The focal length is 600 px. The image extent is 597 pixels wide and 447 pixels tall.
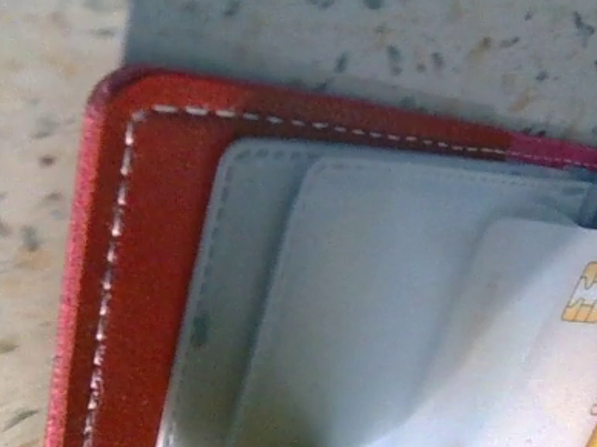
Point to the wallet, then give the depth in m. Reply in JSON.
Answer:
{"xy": [122, 286], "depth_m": 0.062}

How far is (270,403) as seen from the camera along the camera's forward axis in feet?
0.26

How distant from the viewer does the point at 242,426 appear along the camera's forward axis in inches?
3.07

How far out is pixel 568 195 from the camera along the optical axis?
3.77 inches

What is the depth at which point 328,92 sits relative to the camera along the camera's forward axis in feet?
0.23

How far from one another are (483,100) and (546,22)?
0.54 inches

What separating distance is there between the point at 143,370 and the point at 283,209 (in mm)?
24

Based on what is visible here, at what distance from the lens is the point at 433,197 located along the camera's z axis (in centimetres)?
7.8

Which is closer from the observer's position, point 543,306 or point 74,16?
point 74,16

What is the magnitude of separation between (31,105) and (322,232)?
34 millimetres

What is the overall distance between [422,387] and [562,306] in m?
0.03

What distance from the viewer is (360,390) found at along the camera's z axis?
0.284 feet

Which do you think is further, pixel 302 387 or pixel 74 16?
pixel 302 387

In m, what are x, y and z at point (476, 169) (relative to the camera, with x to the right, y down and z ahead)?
(0.024, -0.007, 0.081)

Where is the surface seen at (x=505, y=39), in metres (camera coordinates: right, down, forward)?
(0.028, -0.024, 0.080)

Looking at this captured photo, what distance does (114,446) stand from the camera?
0.07 m

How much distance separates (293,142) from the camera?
0.213ft

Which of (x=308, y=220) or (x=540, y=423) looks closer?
(x=308, y=220)
